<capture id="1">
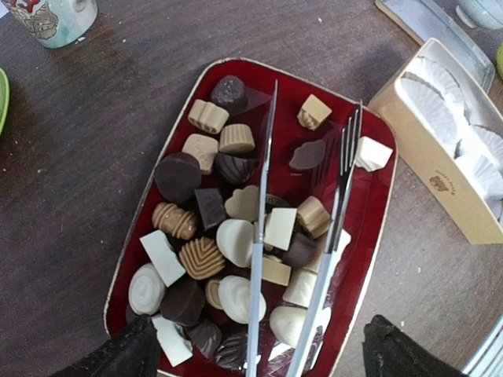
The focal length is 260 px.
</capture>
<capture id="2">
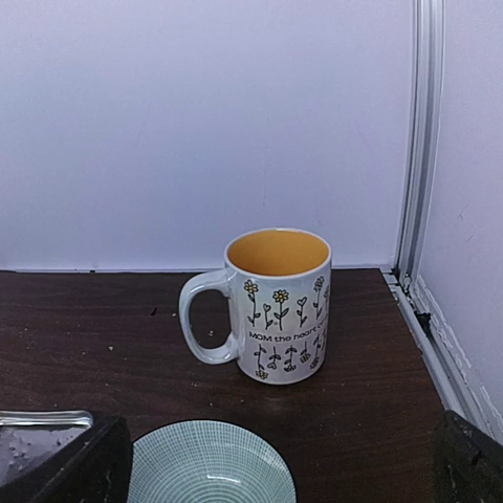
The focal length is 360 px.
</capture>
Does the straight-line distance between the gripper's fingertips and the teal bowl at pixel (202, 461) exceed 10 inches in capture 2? no
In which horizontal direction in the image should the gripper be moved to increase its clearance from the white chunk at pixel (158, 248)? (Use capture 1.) right
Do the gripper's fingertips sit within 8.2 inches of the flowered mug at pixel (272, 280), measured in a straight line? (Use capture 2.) yes
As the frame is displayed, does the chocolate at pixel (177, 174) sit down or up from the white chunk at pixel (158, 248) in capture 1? up
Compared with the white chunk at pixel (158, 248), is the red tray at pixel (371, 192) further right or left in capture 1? right
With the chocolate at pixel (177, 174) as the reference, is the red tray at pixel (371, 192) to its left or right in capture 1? right
